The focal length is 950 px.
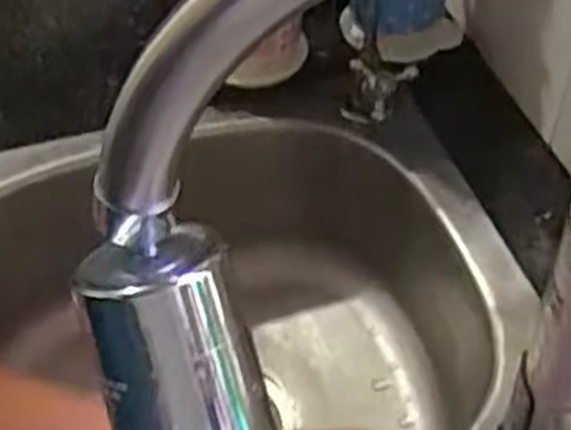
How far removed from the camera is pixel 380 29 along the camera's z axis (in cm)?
72.5

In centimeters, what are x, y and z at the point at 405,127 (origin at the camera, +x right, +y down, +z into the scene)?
(9.1, -6.7, 71.8)

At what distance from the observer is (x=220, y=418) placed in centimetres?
28.2

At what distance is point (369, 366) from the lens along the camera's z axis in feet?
2.383

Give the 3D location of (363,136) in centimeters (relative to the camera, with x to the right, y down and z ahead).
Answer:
(5.8, -5.8, 69.5)

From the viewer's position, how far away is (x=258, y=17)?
22.4cm

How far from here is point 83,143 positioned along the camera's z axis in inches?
27.16

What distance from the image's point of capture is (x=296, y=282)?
2.554 feet

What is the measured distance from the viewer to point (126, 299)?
265 mm

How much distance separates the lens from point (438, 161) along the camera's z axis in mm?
675

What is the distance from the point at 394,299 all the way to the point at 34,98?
328 millimetres

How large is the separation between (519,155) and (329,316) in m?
0.197

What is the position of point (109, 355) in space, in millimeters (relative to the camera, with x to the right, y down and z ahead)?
(-50, 40, 274)

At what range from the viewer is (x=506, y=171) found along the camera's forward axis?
2.302 ft
